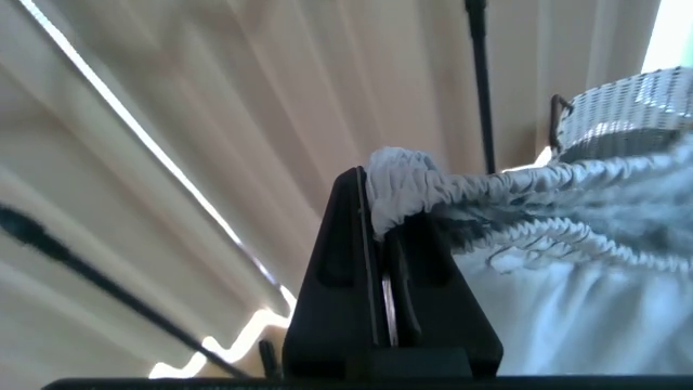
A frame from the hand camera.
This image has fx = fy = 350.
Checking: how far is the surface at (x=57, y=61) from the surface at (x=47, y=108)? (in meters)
0.130 m.
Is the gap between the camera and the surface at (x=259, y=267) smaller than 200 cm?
Yes.
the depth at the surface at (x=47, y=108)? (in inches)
26.7 in.
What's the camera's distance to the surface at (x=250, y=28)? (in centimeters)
72.2 cm.
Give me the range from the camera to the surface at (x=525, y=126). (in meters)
1.149 m.
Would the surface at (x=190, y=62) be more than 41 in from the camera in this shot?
No.
